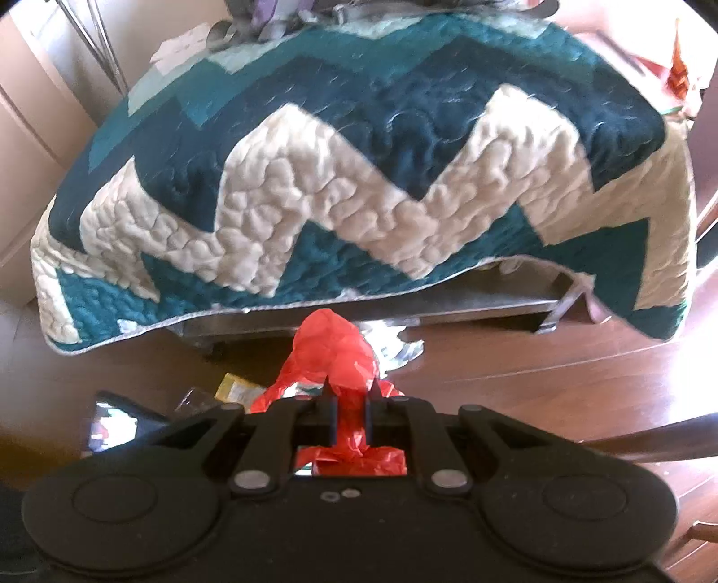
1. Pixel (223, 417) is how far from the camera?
The depth is 8.1 centimetres.
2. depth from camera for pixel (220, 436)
Depth: 7.1 centimetres.
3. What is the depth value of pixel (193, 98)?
Around 24.2 centimetres.
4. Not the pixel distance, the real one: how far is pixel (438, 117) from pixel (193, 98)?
About 22.9 centimetres apart.
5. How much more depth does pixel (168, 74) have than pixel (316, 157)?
It's 14.0 centimetres deeper.
